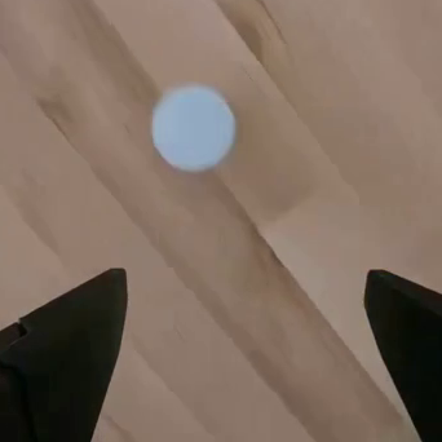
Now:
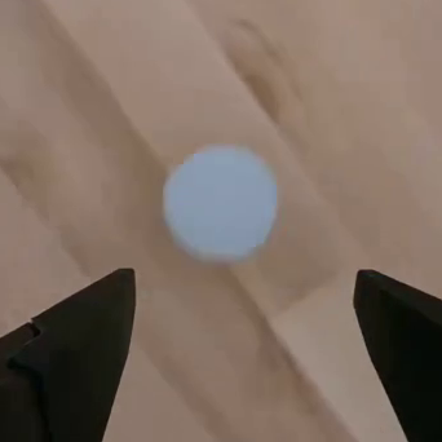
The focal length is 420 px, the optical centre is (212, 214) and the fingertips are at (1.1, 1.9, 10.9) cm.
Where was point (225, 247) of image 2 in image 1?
[195, 160]
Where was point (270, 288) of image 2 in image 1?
[259, 203]
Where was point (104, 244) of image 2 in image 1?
[121, 166]
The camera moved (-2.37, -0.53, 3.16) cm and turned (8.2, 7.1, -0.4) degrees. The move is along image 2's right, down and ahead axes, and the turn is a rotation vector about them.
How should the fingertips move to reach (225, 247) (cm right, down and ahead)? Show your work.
Same point in image 1: (195, 160)
Lens distortion: small
Corrected for the turn = (195, 160) rotated by (-8.2, -7.1, 0.4) degrees = (143, 220)
Shift in x = 143 − 225 = -82 px
Pixels from centre = 143 − 212 = -69 px
Depth = (focal length × move right − pixels from centre × move ahead) ÷ shift = (420 × (-2.37) − (-69) × 3.16) ÷ (-82) = (-995.4 − (-218.04)) ÷ (-82) = -777.36 ÷ (-82) = 9.5 cm
Right of the camera = (x − centre x) × depth ÷ focal length = (225 − 212) × 9.5 ÷ 420 = 0.3 cm
Down from the camera = (y − centre y) × depth ÷ focal length = (247 − 214) × 9.5 ÷ 420 = 0.7 cm
From the fingertips = (right, down, depth) − fingertips = (0.3, 0.7, 9.5) − (1.1, 1.9, 10.9) = (-0.8, -1.2, -1.4) cm
If I closed now, would that point be between the fingertips? maybe
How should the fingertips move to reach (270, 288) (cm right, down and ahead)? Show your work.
Same point in image 1: (259, 203)
Lens distortion: small
Corrected for the turn = (259, 203) rotated by (-8.2, -7.1, 0.4) degrees = (207, 263)
Shift in x = 207 − 270 = -63 px
Pixels from centre = 207 − 212 = -5 px
Depth = (focal length × move right − pixels from centre × move ahead) ÷ shift = (420 × (-2.37) − (-5) × 3.16) ÷ (-63) = (-995.4 − (-15.8)) ÷ (-63) = -979.6 ÷ (-63) = 15.5 cm
Right of the camera = (x − centre x) × depth ÷ focal length = (270 − 212) × 15.5 ÷ 420 = 2.1 cm
Down from the camera = (y − centre y) × depth ÷ focal length = (288 − 214) × 15.5 ÷ 420 = 2.7 cm
From the fingertips = (right, down, depth) − fingertips = (2.1, 2.7, 15.5) − (1.1, 1.9, 10.9) = (1.0, 0.8, 4.6) cm
If I closed now, would that point be between the fingertips? no
